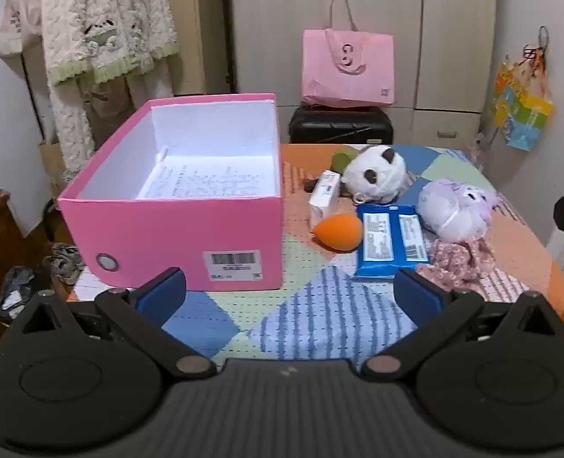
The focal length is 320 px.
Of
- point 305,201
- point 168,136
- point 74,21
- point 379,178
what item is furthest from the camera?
point 74,21

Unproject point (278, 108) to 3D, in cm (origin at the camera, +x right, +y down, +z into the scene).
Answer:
(-1.4, -46.0, 118.4)

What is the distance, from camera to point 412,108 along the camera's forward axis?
117.0 cm

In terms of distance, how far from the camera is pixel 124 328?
0.244ft

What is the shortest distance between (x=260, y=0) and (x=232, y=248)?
1034 millimetres

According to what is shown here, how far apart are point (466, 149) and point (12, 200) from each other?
2049mm

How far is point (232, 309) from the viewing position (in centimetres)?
29.7

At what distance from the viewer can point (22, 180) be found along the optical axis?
112.3 centimetres

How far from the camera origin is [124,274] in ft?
0.97

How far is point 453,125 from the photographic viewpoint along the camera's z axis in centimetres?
121.0

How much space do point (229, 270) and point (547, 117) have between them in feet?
3.44

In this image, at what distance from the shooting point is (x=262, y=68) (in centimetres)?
108.4

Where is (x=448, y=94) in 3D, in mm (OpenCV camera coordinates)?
(686, -538, 1119)

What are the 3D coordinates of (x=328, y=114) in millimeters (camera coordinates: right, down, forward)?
(156, -386, 1041)

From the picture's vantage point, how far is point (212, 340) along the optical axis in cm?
26.9

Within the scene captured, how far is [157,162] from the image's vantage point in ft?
1.66

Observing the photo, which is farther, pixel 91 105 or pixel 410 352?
pixel 91 105

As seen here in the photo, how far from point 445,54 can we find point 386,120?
410mm

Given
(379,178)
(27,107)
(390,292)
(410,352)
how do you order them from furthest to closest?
(27,107) > (379,178) > (390,292) > (410,352)

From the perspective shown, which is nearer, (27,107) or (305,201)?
(305,201)

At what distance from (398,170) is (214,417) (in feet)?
1.30

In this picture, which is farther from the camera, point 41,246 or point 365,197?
point 41,246

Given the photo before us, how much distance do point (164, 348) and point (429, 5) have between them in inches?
51.64
